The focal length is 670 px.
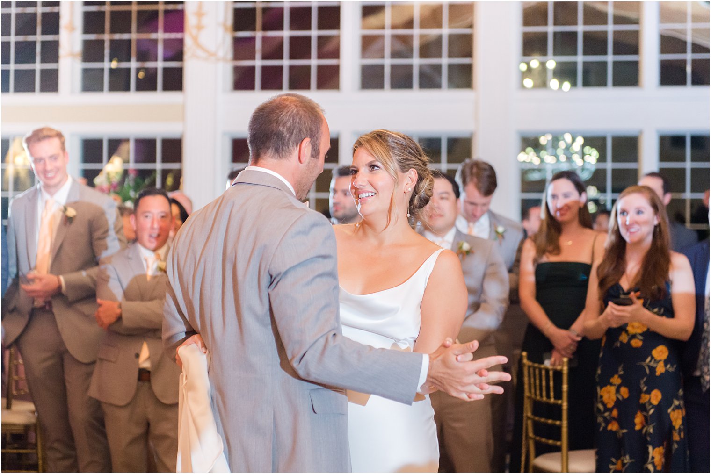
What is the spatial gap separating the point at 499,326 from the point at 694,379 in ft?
4.02

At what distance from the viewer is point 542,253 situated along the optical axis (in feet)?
14.3

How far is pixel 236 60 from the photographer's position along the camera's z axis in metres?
7.19

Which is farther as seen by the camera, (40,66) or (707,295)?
(40,66)

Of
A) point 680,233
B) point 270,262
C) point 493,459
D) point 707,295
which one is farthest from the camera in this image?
point 680,233

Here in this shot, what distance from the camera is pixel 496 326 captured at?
13.6 feet

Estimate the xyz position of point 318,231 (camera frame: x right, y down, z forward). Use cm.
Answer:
(-10, -2, 180)

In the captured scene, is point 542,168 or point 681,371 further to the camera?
point 542,168

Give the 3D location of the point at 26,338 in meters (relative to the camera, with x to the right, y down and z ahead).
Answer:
(-2.26, 0.70, 4.62)

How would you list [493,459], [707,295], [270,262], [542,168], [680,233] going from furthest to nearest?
[542,168]
[680,233]
[493,459]
[707,295]
[270,262]

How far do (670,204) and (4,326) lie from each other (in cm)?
604

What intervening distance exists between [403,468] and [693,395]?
6.51 feet

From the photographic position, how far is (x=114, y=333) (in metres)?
4.11

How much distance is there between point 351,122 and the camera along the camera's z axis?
6.91 m

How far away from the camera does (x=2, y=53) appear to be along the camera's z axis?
7188 millimetres

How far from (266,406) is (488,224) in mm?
3274

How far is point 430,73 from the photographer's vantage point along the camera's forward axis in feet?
23.0

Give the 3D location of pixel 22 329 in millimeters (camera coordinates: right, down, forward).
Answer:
(-2292, 639, 4633)

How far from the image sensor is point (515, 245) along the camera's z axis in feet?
16.1

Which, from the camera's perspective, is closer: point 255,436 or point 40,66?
point 255,436

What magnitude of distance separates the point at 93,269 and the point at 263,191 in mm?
3011

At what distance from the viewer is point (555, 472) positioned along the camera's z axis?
354 cm

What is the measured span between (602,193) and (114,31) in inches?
212
